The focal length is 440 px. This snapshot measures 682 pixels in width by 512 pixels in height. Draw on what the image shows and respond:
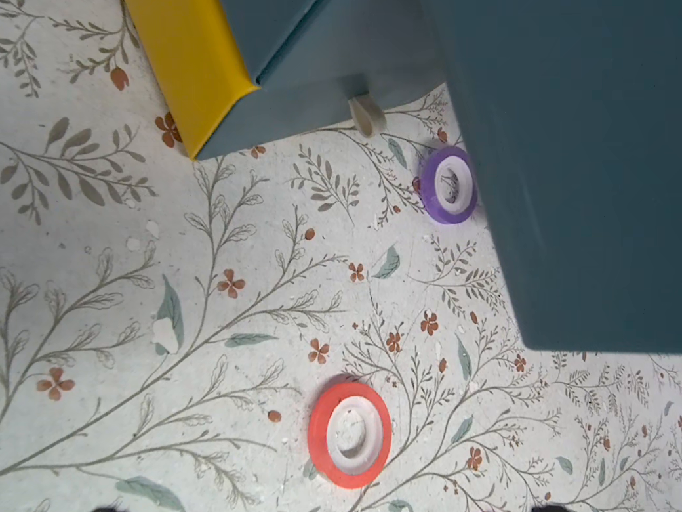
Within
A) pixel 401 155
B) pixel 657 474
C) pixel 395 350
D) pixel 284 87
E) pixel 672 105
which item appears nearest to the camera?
pixel 672 105

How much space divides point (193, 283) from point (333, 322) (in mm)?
83

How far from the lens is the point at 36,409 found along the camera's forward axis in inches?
6.83

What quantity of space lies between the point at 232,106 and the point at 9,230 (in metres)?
0.103

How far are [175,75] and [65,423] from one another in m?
0.147

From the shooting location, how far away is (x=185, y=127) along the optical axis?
0.212 metres

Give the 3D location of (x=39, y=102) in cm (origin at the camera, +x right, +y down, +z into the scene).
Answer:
(-13.1, -6.2, 19.6)

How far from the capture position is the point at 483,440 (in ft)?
1.016

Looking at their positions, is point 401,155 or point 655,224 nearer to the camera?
point 655,224

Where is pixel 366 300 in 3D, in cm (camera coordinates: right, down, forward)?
(1.5, 2.7, 27.4)

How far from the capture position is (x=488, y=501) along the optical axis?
0.989ft

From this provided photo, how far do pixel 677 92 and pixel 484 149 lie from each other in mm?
37

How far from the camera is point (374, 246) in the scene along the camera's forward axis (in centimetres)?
28.5

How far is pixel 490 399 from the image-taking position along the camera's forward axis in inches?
12.61

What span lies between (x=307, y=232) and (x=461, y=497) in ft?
0.644

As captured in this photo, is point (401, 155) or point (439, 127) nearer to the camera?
point (401, 155)

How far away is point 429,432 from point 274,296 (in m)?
0.136

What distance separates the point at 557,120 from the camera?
0.297 feet

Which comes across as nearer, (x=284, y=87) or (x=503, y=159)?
(x=503, y=159)

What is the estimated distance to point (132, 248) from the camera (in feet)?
0.673

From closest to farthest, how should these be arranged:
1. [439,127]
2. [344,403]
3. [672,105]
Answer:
[672,105] → [344,403] → [439,127]

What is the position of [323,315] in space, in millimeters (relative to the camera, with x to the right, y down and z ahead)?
(-11, 33, 255)

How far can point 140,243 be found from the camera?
20.7 centimetres
